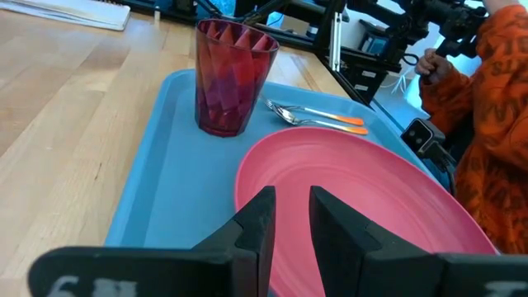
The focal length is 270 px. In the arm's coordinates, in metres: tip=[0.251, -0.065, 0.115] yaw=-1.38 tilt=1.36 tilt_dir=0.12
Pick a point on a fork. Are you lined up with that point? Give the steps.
Fork: at (355, 120)
Spot straight below the gripper: below the picture
Offset right in the picture: about 0.174 m
Offset up in the picture: about 0.333 m
Picture right, in the arm's axes = (cos(yaw), sin(yaw)) = (cos(-1.38), sin(-1.38)) = (0.190, -0.982)
Picture up, in the arm's axes = (-sin(yaw), cos(yaw)) = (0.982, 0.190)
Move = offset right * picture right + offset up * picture up = 0.174 * (0.190, -0.982) + 0.333 * (0.982, 0.190) = (0.360, -0.108) m
Goal = tip + move = (0.251, -0.065) + (0.360, -0.108) = (0.611, -0.173) m
Length of the move = sqrt(0.360^2 + (-0.108)^2) = 0.376 m
Lined up (within 0.02 m)? 0.376 >= 0.02, so no
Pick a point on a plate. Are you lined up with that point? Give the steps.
Plate: at (305, 157)
Spot straight below the gripper: below the picture
Offset right in the picture: about 0.068 m
Offset up in the picture: about 0.193 m
Picture right, in the arm's axes = (cos(yaw), sin(yaw)) = (cos(-1.38), sin(-1.38)) = (0.190, -0.982)
Picture up, in the arm's axes = (-sin(yaw), cos(yaw)) = (0.982, 0.190)
Move = offset right * picture right + offset up * picture up = 0.068 * (0.190, -0.982) + 0.193 * (0.982, 0.190) = (0.202, -0.030) m
Goal = tip + move = (0.251, -0.065) + (0.202, -0.030) = (0.453, -0.095) m
Length of the move = sqrt(0.202^2 + (-0.030)^2) = 0.204 m
Lined up (within 0.02 m)? 0.204 >= 0.02, so no
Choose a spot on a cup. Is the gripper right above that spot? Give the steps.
Cup: at (237, 49)
Spot straight below the gripper: below the picture
Offset right in the picture: about -0.043 m
Offset up in the picture: about 0.191 m
Picture right, in the arm's axes = (cos(yaw), sin(yaw)) = (cos(-1.38), sin(-1.38)) = (0.190, -0.982)
Picture up, in the arm's axes = (-sin(yaw), cos(yaw)) = (0.982, 0.190)
Move = offset right * picture right + offset up * picture up = -0.043 * (0.190, -0.982) + 0.191 * (0.982, 0.190) = (0.179, 0.079) m
Goal = tip + move = (0.251, -0.065) + (0.179, 0.079) = (0.430, 0.014) m
Length of the move = sqrt(0.179^2 + 0.079^2) = 0.196 m
Lined up (within 0.02 m)? 0.196 >= 0.02, so no
